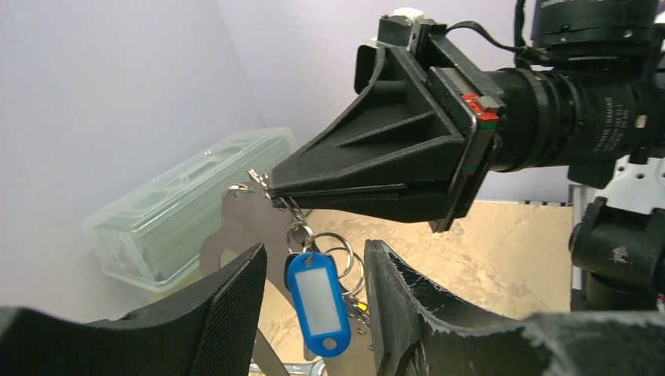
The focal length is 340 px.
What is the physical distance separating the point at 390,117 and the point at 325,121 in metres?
0.687

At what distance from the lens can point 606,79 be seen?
17.9cm

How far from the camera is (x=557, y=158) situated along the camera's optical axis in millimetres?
185

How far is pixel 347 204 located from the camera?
0.480ft

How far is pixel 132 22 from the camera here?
2.163 ft

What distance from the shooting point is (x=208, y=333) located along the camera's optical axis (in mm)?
68

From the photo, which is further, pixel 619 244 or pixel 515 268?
pixel 515 268

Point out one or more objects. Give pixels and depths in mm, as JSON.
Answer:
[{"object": "blue key tag", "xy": [317, 301], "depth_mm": 133}]

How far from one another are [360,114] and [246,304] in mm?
108

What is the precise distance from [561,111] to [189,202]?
0.525 meters

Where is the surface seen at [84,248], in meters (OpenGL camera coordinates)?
(-0.462, -0.106, -0.608)

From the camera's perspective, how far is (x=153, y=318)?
0.066 metres

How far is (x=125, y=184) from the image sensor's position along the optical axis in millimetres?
660

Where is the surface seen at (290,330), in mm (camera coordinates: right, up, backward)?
(-73, -216, -517)

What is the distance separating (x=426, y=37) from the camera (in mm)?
186

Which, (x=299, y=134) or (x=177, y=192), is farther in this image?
(x=299, y=134)

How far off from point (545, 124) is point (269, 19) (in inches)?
29.35

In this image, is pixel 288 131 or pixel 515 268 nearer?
pixel 515 268
